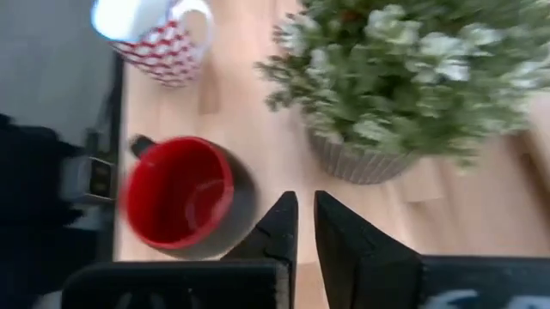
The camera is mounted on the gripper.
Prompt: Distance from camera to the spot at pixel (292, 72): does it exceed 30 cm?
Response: No.

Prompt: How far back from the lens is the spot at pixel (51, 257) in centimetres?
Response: 32.0 cm.

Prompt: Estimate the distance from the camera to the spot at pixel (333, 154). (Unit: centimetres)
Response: 24.4 cm.

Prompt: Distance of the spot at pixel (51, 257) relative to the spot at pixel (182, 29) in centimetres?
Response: 30.3 cm.

